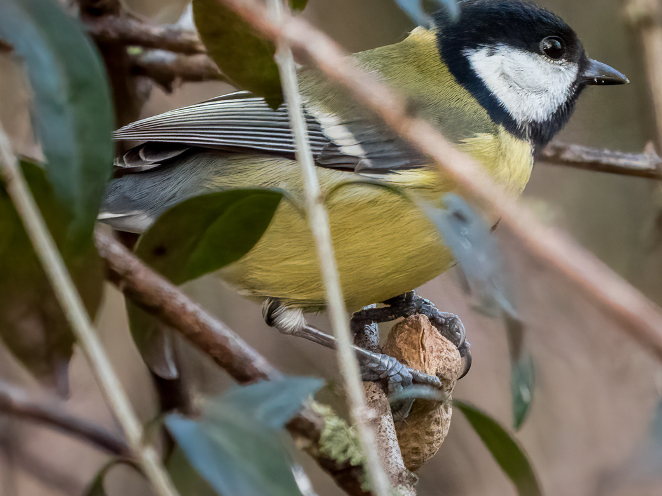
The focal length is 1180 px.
Determine whether the textured peanut shell is narrower than 1 inch.
A) Yes B) No
A

From the camera's point of view, which is nearer: the textured peanut shell or the great tit bird?
A) the textured peanut shell B) the great tit bird
A

What length does the textured peanut shell have?
A) 0.5 inches B) 1.0 inches
B

